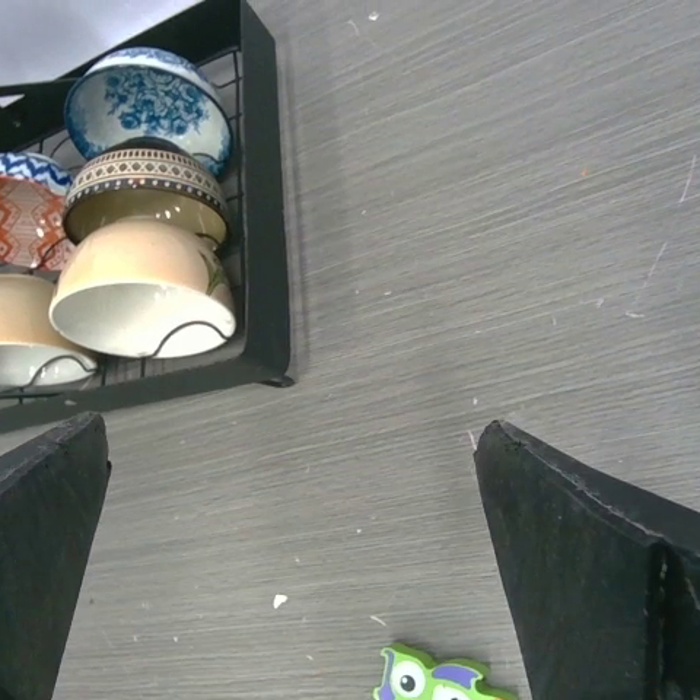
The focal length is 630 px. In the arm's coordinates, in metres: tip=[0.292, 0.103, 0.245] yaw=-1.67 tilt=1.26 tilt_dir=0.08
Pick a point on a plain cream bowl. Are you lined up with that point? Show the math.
Plain cream bowl: pixel (102, 312)
Where the gripper would land if it went straight down: (498, 515)
Gap right in the picture ≈ -0.224 m
Gap up in the picture ≈ 0.134 m
Picture right, in the arm's axes = (cos(yaw), sin(yaw)) = (cos(-1.67), sin(-1.67)) = (-0.099, -0.995)
Picture up, in the arm's axes = (-sin(yaw), cos(yaw)) = (0.995, -0.099)
Move = gap right · picture right + gap up · picture up = -0.224 · (-0.099, -0.995) + 0.134 · (0.995, -0.099) = (0.156, 0.210) m
Goal = tip + move = (0.292, 0.103) + (0.156, 0.210) = (0.448, 0.313) m
Length of the move = √(0.156² + 0.210²) = 0.262 m
Lined up (within 0.02 m)? 0.262 ≥ 0.02, so no
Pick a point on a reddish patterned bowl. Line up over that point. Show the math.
Reddish patterned bowl: pixel (3, 200)
Where the gripper would land if it went straight down: (498, 515)
Gap right in the picture ≈ -0.323 m
Gap up in the picture ≈ 0.241 m
Picture right, in the arm's axes = (cos(yaw), sin(yaw)) = (cos(-1.67), sin(-1.67)) = (-0.099, -0.995)
Picture up, in the arm's axes = (-sin(yaw), cos(yaw)) = (0.995, -0.099)
Move = gap right · picture right + gap up · picture up = -0.323 · (-0.099, -0.995) + 0.241 · (0.995, -0.099) = (0.272, 0.298) m
Goal = tip + move = (0.292, 0.103) + (0.272, 0.298) = (0.564, 0.401) m
Length of the move = √(0.272² + 0.298²) = 0.403 m
Lined up to begin with (within 0.02 m)? 0.403 ≥ 0.02, so no
